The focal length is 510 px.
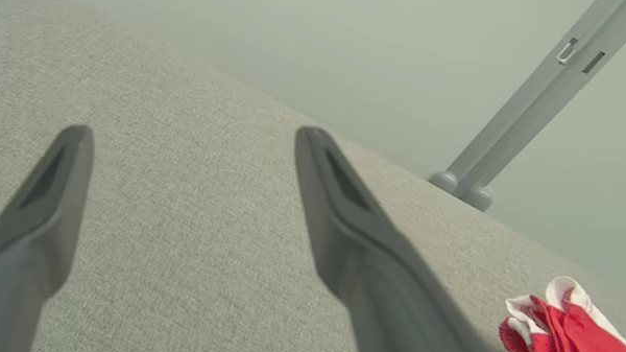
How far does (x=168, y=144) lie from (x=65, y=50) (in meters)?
0.127

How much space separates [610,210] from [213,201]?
748 millimetres

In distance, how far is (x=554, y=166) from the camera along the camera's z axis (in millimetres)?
857

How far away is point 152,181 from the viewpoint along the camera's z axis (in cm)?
31.1

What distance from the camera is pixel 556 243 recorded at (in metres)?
0.933

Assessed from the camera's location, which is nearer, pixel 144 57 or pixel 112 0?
pixel 144 57

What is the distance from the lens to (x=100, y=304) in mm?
237

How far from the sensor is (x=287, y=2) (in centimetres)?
72.6

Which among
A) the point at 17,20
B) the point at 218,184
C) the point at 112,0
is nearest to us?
the point at 218,184

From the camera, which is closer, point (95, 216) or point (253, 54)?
point (95, 216)

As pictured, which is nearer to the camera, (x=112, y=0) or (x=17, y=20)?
(x=17, y=20)

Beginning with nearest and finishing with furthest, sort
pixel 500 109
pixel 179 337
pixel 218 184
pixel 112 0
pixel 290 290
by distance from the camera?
pixel 179 337, pixel 290 290, pixel 218 184, pixel 112 0, pixel 500 109

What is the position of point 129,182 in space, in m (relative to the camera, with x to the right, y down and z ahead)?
(-0.110, 0.005, 0.301)

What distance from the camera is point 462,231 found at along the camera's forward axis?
1.557 ft

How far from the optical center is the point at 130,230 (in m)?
0.276

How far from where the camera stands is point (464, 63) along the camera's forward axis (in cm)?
76.9

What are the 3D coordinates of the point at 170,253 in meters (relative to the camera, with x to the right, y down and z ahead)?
(-0.078, 0.044, 0.280)

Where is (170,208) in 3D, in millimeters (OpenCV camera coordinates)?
(-85, 21, 303)

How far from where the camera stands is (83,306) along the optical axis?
23.2cm

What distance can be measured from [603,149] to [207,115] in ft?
2.135

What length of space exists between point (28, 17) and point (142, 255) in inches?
10.25

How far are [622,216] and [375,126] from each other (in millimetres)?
384

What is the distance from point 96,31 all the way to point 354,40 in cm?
42.5
